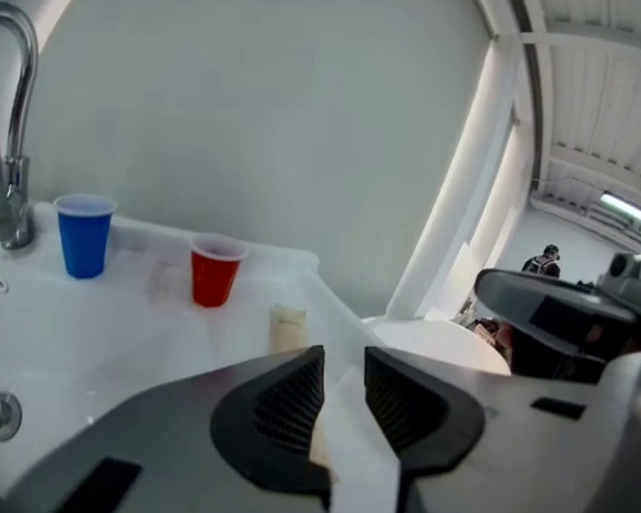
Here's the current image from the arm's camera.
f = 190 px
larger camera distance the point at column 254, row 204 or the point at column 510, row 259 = the point at column 510, row 259
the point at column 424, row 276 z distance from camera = 997 mm
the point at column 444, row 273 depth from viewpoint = 1003 mm
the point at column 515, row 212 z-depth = 1778 mm
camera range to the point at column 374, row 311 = 1120 mm
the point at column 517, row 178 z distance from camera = 1268 mm
